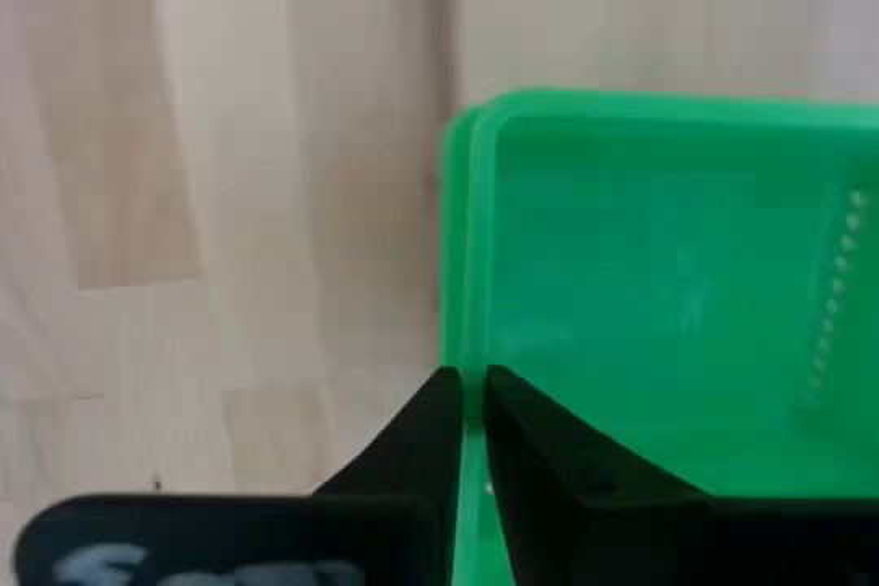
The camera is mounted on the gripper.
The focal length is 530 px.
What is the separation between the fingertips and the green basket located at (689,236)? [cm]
approx. 12 centimeters
